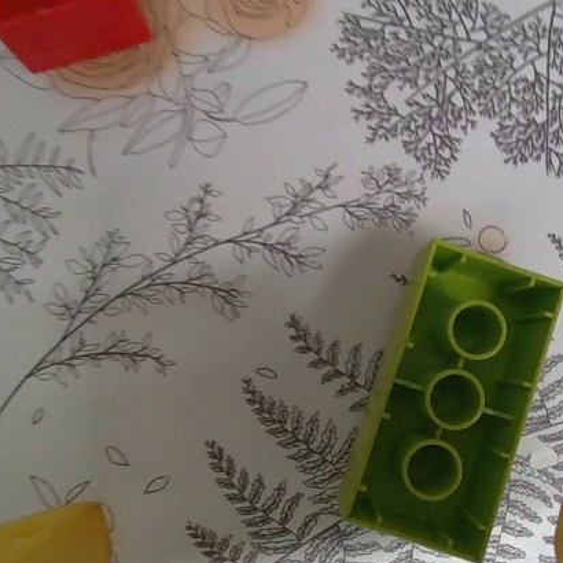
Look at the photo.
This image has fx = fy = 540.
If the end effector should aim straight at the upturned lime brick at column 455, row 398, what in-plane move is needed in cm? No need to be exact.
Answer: right by 3 centimeters, then up by 0 centimeters
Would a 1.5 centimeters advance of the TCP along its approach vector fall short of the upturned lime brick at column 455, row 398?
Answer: yes
